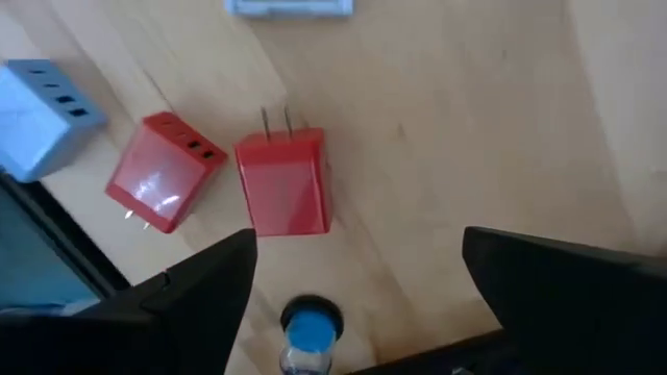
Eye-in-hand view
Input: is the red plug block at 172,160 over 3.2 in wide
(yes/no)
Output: no
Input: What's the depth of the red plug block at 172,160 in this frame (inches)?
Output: 7.3
